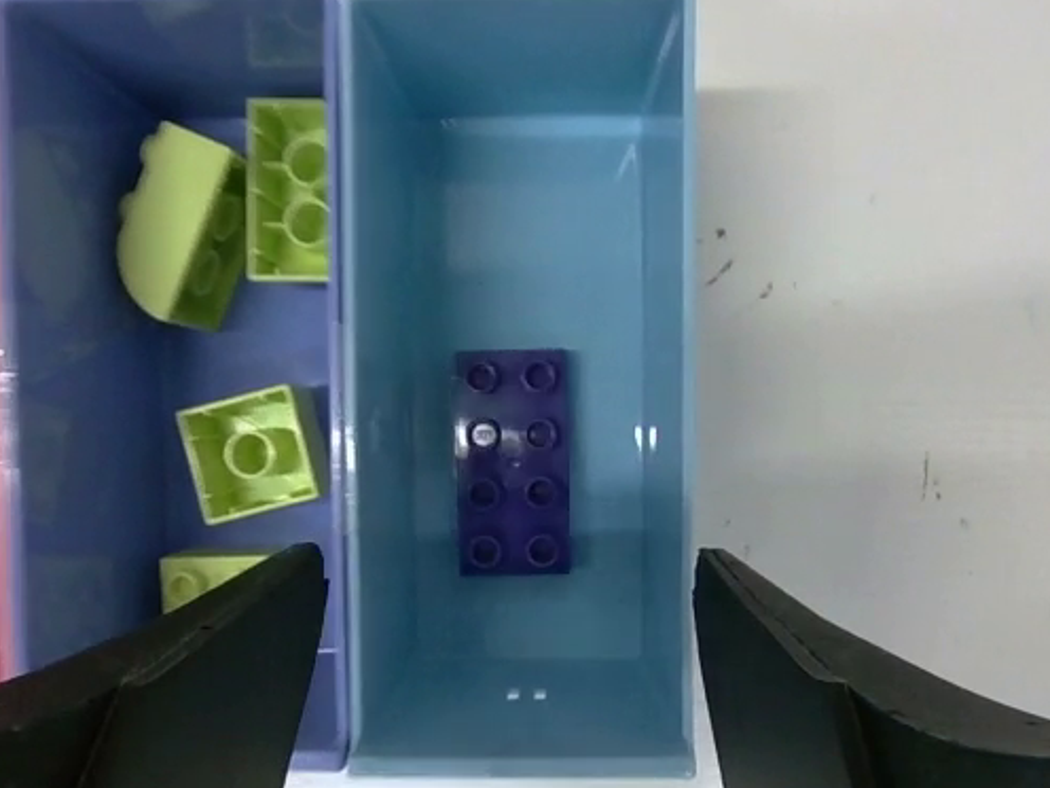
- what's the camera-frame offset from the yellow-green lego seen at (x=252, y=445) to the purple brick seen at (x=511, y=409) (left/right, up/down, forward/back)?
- right: 2.8 inches / up: 0.4 inches / forward: 0.2 inches
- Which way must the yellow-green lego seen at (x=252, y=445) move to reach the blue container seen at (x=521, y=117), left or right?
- right
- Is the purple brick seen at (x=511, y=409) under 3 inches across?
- yes
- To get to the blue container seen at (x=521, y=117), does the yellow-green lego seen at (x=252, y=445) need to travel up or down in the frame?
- up
